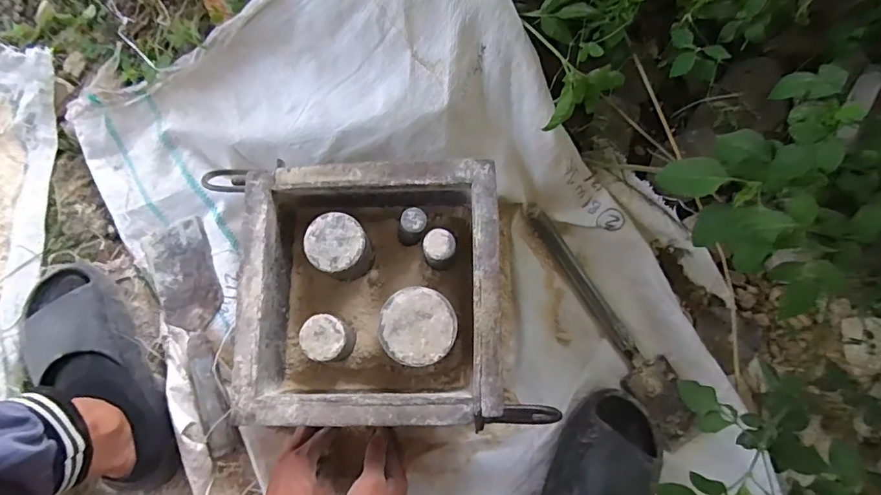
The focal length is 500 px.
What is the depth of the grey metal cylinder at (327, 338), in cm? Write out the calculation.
Opposite edges: (298, 338), (355, 338)
Physical size ≈ 5.7 cm
Apparent size = 355 − 298 = 57 px
Depth = focal length × physical size / apparent size = 500 × 5.7 / 57 = 50.0 cm
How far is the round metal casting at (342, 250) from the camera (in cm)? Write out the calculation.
Opposite edges: (303, 246), (371, 246)
Physical size ≈ 7.0 cm
Apparent size = 371 − 303 = 68 px
Depth = focal length × physical size / apparent size = 500 × 7.0 / 68 = 51.5 cm
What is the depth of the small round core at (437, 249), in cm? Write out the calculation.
Opposite edges: (439, 227), (439, 270)
Physical size ≈ 4.3 cm
Apparent size = 270 − 227 = 43 px
Depth = focal length × physical size / apparent size = 500 × 4.3 / 43 = 50.0 cm
